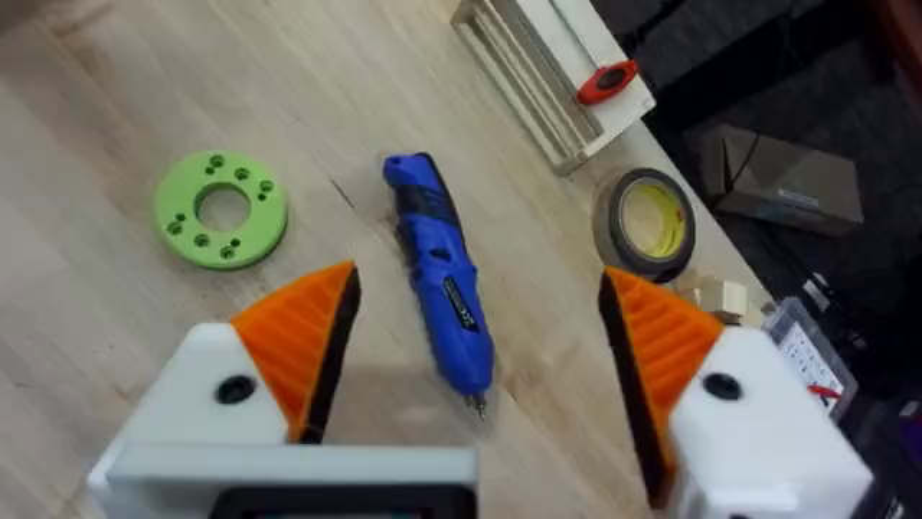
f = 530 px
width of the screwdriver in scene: 5 centimeters.
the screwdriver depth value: 41 centimeters.
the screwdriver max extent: 23 centimeters.
